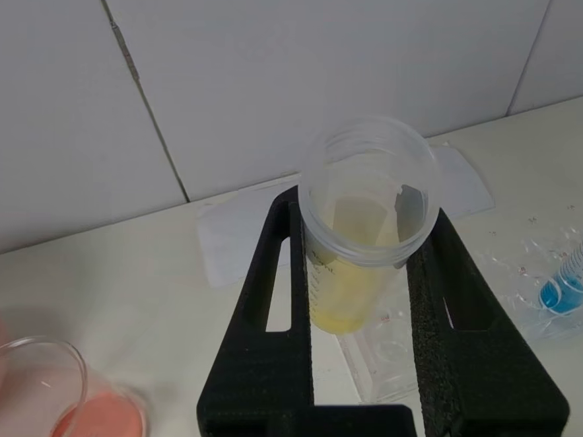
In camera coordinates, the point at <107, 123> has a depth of 375 millimeters.
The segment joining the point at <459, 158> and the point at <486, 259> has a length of 134 millimeters.
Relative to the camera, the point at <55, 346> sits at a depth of 268 millimeters.
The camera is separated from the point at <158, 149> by 411 millimeters.
